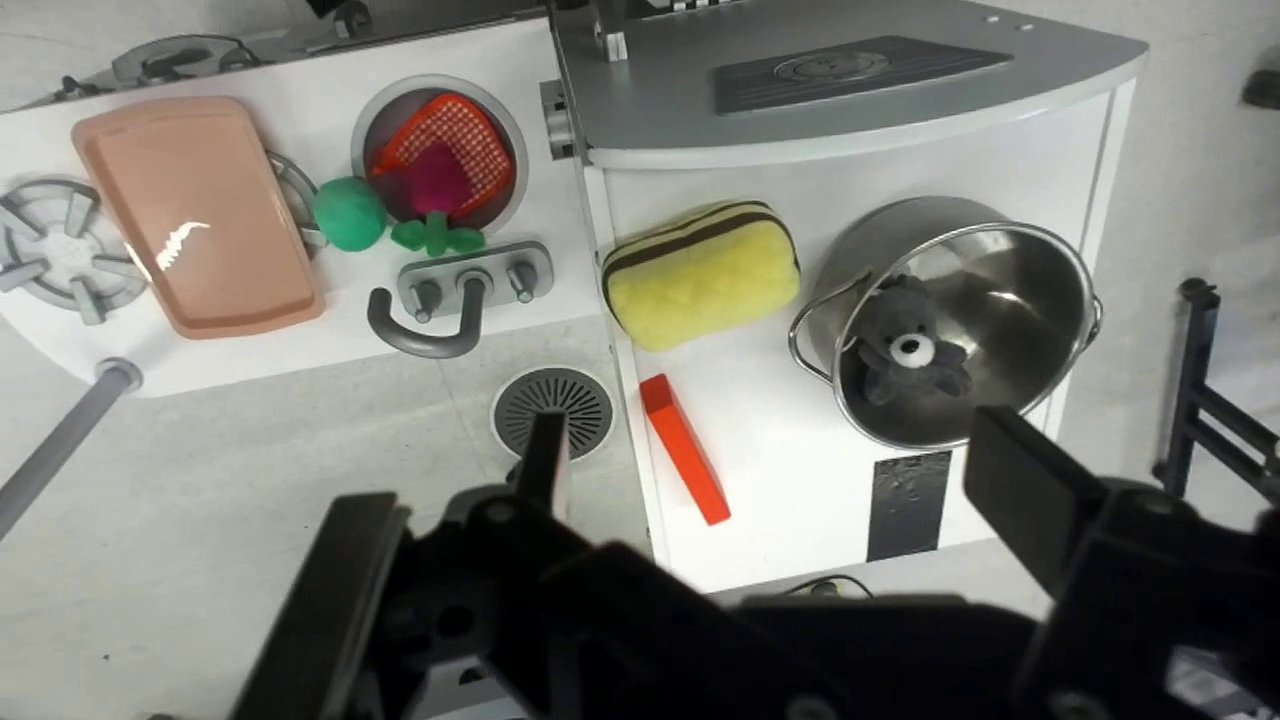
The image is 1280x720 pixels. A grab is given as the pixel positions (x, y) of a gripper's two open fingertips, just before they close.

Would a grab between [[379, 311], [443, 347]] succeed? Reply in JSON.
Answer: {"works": false, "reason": "finger_hits_object"}

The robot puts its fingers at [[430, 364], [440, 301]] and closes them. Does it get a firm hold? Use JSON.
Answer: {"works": true}

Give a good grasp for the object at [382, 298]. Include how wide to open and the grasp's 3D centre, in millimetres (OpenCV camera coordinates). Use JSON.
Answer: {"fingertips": [[434, 302], [434, 362]], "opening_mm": 58, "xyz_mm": [-177, -23, 637]}

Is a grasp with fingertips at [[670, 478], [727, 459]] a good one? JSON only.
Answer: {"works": true}

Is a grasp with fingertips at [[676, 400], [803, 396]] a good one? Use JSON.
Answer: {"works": false, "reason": "finger_hits_object"}

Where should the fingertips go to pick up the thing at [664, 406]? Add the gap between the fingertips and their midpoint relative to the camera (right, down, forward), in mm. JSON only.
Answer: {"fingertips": [[654, 454], [715, 429]], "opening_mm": 37, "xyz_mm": [26, 47, 412]}

